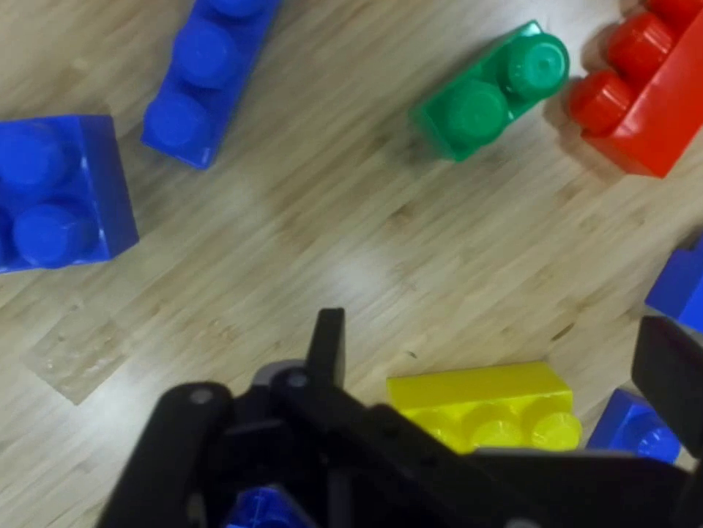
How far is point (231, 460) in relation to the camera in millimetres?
112

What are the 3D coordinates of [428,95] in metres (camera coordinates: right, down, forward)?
(0.039, -0.085, 0.271)

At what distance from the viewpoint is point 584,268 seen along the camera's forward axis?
0.30 meters

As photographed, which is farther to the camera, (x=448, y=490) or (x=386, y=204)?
(x=386, y=204)

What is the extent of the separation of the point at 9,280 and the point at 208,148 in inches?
5.00

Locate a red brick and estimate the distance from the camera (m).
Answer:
(690,88), 0.248 m

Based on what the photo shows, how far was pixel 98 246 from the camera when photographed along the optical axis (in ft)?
0.80

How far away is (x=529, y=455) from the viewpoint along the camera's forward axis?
0.308 ft

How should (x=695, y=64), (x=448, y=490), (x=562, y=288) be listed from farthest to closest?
1. (x=562, y=288)
2. (x=695, y=64)
3. (x=448, y=490)

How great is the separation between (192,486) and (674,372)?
11.8 cm

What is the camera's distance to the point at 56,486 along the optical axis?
1.032ft

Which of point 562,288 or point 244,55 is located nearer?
point 244,55

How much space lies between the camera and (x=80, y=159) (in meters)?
0.23

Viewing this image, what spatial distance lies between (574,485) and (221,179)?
0.23 m

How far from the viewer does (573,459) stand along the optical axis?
0.09 metres

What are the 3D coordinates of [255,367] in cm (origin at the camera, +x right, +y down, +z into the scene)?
(-5.3, 5.8, 30.4)

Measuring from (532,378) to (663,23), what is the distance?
0.19 meters

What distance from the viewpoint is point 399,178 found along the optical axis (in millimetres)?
281
